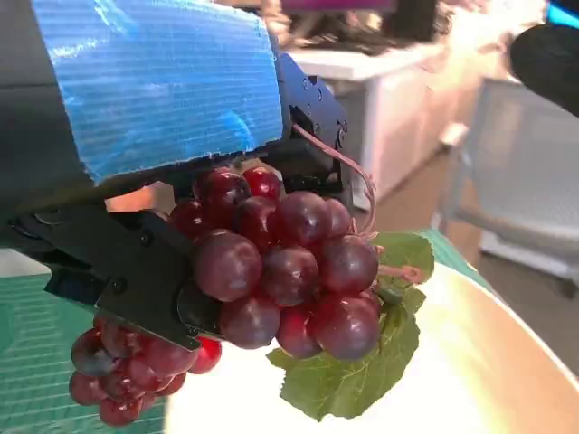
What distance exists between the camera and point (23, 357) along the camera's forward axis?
0.288 m

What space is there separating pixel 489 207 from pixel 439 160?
4.988 feet

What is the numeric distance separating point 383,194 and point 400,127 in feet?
1.200

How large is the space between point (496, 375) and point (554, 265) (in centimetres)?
150.3

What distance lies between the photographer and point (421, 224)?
1738 millimetres

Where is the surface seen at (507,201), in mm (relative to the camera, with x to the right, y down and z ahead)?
(590, -49, 949)

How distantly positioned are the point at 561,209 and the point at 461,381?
81.6 cm

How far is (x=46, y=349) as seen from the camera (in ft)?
0.967

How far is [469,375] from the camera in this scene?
0.263 metres

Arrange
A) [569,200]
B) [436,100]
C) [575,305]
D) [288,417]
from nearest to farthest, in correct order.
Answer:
[288,417] < [569,200] < [575,305] < [436,100]

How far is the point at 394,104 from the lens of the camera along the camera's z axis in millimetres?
1705

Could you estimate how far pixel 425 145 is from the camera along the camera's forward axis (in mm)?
2236

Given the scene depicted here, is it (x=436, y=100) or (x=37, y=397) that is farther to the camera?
(x=436, y=100)

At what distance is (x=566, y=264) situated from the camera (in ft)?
4.582

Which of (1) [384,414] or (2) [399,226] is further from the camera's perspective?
(2) [399,226]

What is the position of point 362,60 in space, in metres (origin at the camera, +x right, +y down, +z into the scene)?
(0.301, -0.647, 1.435)

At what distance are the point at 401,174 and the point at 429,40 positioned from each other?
0.706 m

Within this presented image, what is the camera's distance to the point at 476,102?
87.5cm

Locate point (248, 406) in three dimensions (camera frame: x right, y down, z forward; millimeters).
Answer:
(-28, 131, 246)

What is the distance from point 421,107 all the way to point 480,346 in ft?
6.402

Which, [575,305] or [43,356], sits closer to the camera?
[43,356]

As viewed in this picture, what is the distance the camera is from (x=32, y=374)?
273mm

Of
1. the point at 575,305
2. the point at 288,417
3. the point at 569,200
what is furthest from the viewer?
the point at 575,305
